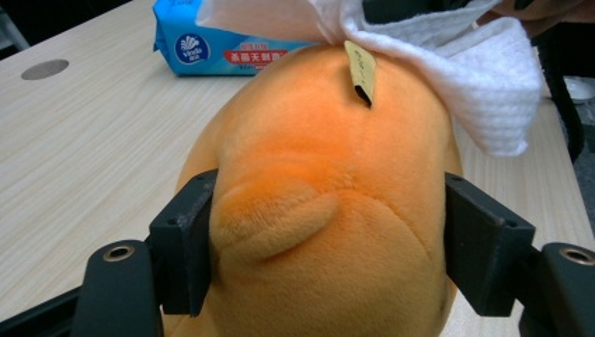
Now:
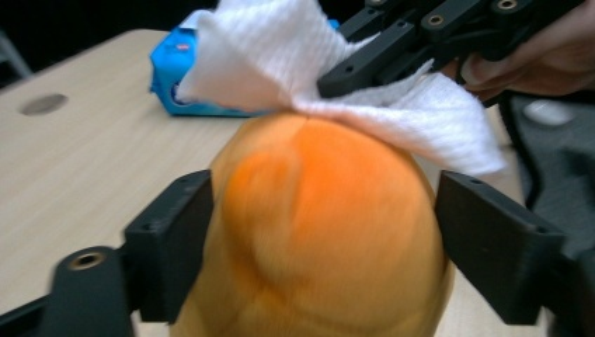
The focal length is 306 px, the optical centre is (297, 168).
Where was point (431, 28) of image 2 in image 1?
out of view
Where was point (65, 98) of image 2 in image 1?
[66, 63]
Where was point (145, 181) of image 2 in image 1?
[151, 139]
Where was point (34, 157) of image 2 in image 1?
[34, 119]
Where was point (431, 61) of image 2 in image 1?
out of view
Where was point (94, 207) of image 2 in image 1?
[98, 165]
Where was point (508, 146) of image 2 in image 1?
[548, 99]
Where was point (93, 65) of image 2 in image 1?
[95, 31]
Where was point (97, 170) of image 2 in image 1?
[100, 130]
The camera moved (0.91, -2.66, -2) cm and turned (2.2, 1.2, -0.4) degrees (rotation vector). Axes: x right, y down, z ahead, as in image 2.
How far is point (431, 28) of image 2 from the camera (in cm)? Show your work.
In image 1: out of view, so can't triangulate
Depth ≈ 10.7 cm
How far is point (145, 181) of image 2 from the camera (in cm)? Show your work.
In image 1: (151, 139)
Lens distortion: small
With the camera's turn undone = (151, 139) rotated by (-2.2, -1.2, 0.4) degrees = (144, 150)
Parallax in y = 150 − 181 = -31 px
Pixels from centre = 150 − 168 = -18 px
Depth = (focal length × move down − pixels from centre × move ahead) ÷ parallax = (306 × (-2.66) − (-18) × (-2)) ÷ (-31) = (-813.96 − 36) ÷ (-31) = -849.96 ÷ (-31) = 27.4 cm
